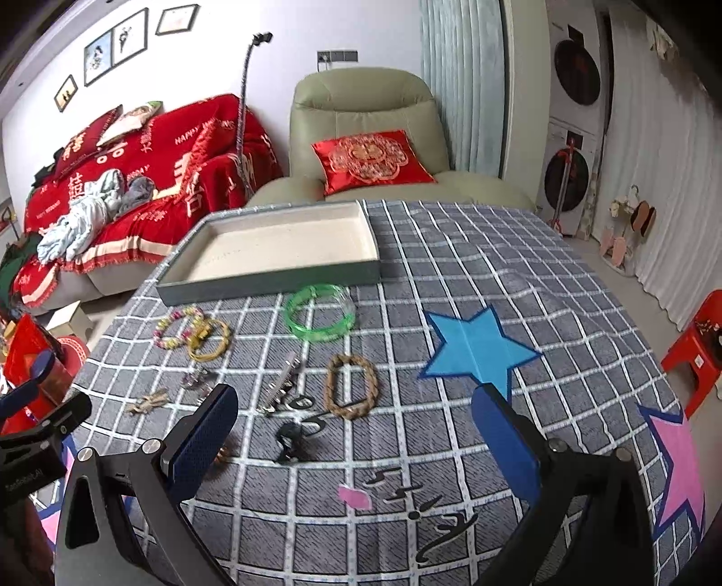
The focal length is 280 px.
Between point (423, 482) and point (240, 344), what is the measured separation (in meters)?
0.211

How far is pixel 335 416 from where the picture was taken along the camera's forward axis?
205 millimetres

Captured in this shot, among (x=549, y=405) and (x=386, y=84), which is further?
(x=386, y=84)

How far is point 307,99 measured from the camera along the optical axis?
3.494ft

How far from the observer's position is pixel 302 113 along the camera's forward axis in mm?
1096

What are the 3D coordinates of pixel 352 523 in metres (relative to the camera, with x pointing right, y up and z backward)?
(-0.001, -0.139, -0.140)

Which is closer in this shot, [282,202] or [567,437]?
[567,437]

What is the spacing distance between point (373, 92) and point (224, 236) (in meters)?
1.161

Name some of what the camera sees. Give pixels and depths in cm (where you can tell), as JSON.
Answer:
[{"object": "empty cream-lined tray", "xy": [270, 281], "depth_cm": 31.0}, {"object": "pastel bead bracelet", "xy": [173, 328]}, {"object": "yellow bangle", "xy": [209, 345]}, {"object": "braided brown bracelet", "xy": [352, 385]}, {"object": "tan hair clip", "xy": [147, 400], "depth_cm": 20.7}, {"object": "red cushion", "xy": [370, 157], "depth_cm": 95.5}]

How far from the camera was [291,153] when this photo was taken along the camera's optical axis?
118.8 cm

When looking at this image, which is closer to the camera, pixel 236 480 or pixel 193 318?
pixel 236 480

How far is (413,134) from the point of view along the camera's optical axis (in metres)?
1.134

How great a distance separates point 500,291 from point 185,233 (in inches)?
42.57

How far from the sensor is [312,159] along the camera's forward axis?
1.131m

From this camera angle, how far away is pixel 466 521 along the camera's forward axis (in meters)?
0.131

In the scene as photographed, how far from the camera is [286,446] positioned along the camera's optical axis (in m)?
0.180

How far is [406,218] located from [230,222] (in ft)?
1.066

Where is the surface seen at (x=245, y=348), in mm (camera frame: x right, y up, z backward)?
(-108, -40, -262)
